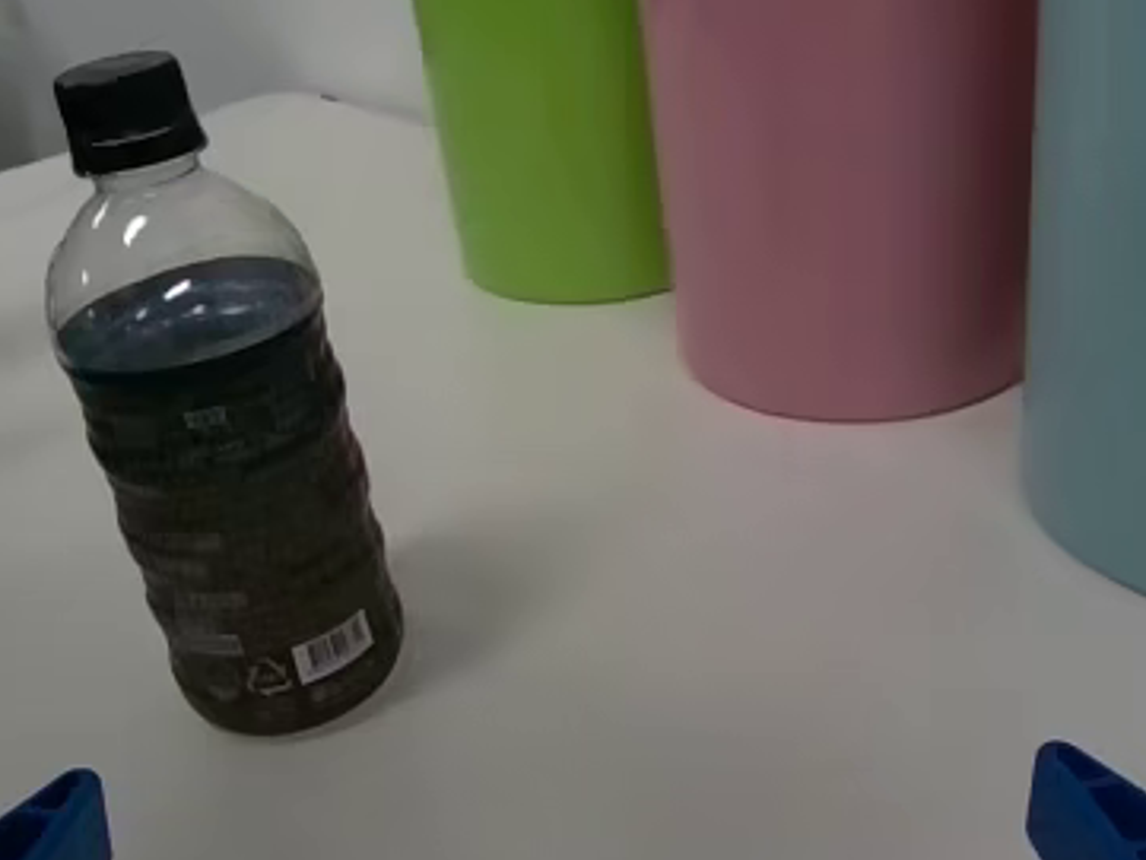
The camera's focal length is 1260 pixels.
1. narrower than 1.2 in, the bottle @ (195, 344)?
no
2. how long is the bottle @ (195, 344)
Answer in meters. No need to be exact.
0.18
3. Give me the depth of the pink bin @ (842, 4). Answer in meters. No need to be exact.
0.39
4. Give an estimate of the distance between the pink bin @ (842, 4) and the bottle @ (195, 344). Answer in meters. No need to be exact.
0.23
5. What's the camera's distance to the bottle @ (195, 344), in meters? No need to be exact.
0.29
